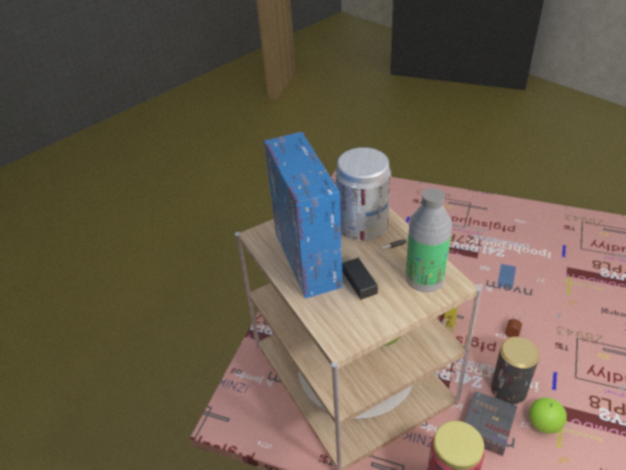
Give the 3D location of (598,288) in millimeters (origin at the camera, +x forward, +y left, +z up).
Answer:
(1292, -615, -115)

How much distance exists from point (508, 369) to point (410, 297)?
278mm

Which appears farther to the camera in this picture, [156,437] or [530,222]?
[156,437]

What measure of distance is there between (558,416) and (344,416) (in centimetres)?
38.5

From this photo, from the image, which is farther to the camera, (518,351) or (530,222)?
(530,222)

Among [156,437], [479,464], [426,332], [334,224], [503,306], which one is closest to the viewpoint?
[334,224]

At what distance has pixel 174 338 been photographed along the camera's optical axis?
7.411 feet

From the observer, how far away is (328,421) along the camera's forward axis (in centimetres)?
107.6

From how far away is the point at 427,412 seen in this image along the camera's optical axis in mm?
1078

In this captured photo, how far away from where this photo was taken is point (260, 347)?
1206mm

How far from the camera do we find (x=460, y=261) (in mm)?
1373

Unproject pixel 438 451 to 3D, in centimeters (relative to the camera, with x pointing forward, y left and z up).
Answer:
(87.6, -18.4, -31.7)

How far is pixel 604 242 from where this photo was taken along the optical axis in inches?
54.92

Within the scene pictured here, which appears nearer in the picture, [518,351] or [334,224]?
[334,224]

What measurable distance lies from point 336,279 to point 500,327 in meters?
0.498

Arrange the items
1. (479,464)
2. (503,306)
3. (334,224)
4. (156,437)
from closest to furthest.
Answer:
(334,224) → (479,464) → (503,306) → (156,437)

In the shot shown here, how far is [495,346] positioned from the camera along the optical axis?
119.5 centimetres

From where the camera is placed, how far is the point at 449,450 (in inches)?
34.48

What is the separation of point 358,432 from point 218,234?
173.8cm

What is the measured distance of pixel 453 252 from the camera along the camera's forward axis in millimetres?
1398

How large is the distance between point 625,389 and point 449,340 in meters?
0.377

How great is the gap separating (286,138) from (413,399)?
0.541m

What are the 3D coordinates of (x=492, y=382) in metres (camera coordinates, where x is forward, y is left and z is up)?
(1.105, -0.331, -0.272)
